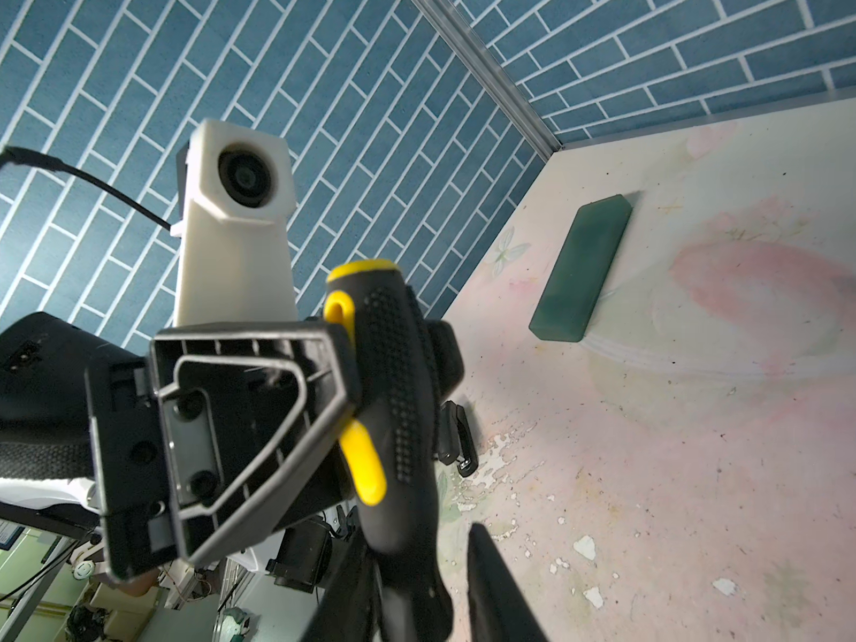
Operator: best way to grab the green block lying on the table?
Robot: Close the jaws across its narrow sides near the middle and lift it straight up.
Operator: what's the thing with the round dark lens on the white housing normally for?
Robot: It looks like a camera, which is used to capture images or video.
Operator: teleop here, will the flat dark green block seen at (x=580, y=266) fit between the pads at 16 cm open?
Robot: yes
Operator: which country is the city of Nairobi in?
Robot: Kenya
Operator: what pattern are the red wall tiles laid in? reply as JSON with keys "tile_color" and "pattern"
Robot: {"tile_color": "blue, not red", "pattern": "staggered, like brickwork"}
